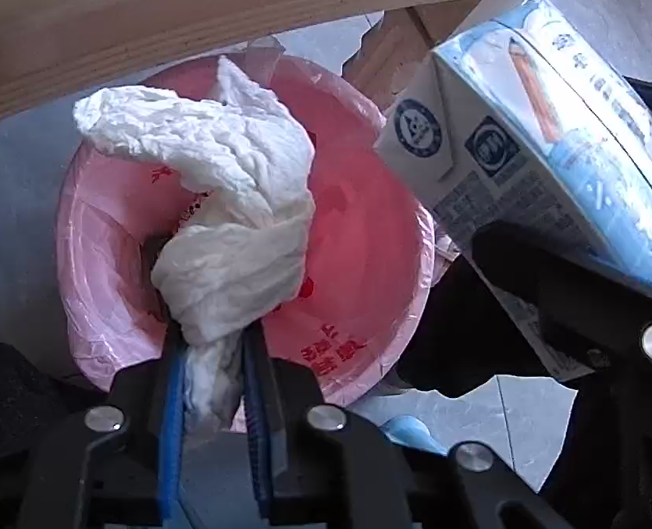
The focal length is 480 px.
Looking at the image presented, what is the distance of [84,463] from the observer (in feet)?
0.21

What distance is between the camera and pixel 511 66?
94mm

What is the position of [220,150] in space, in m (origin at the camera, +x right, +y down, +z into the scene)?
(-0.025, -0.027, 0.110)

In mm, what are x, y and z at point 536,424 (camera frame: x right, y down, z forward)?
(346, 256, 690)

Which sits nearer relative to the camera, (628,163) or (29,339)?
(628,163)

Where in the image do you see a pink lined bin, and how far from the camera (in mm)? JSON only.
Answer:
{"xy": [372, 280], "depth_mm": 389}

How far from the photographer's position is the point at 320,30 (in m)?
0.64

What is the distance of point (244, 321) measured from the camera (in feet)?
0.34

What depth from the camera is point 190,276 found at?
0.324 ft

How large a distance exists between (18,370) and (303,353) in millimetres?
237

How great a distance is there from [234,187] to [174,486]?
6.5 cm

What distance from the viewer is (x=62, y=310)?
1.644ft

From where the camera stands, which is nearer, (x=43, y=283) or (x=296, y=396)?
(x=296, y=396)

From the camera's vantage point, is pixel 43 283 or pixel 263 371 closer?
pixel 263 371

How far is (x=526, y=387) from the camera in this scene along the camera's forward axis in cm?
69.1

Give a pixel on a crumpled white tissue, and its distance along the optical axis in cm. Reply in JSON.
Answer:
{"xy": [224, 210], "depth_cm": 10.6}

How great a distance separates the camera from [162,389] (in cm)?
8.5

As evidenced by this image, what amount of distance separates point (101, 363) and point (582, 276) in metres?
0.26
